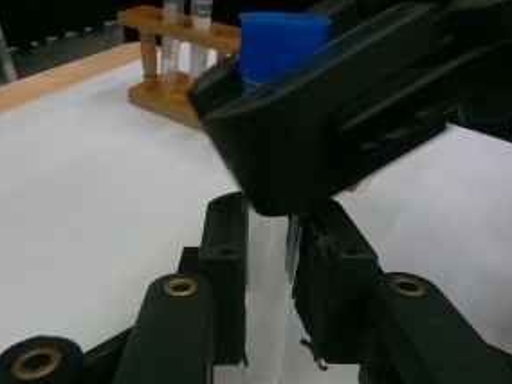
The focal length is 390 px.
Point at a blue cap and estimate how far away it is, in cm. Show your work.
Pixel: (283, 36)
Endpoints: (240, 48), (320, 48)
Span in the image = 320 - 240 = 80 px
Physical span: about 1.5 cm
Depth = focal length * physical span / span in the image = 390 * 1.5 / 80 = 7.3 cm
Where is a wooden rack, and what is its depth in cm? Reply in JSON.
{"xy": [139, 18], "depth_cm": 33.0}
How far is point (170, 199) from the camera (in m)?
0.288
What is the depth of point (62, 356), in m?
0.059
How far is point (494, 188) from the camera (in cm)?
31.9
